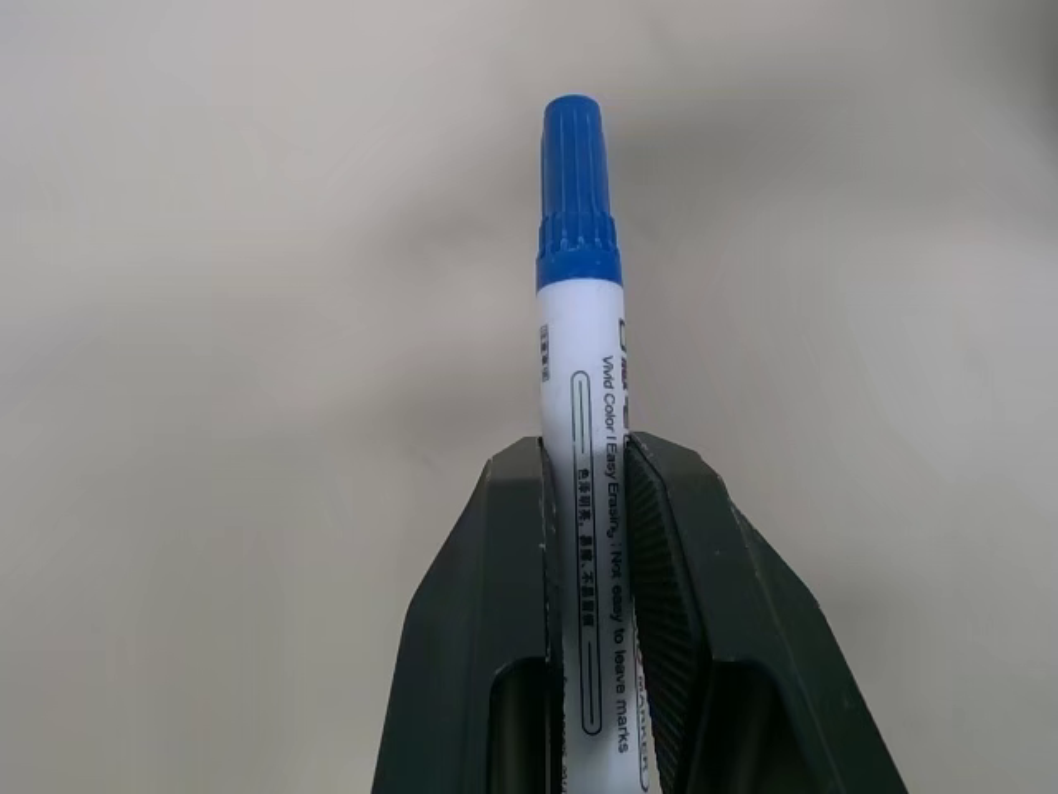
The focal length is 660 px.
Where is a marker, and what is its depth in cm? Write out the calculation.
Position in the image: (579, 263)
Endpoints: (545, 448), (624, 443)
Size in pixels = sqrt((624 - 545)^2 + (448 - 443)^2) = 79 px
Real size ≈ 1.1 cm
Distance = focal length * real size / size in pixels = 660 * 1.1 / 79 = 9.2 cm
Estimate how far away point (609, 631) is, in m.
0.09
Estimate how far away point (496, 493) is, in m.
0.08
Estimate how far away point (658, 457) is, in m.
0.08
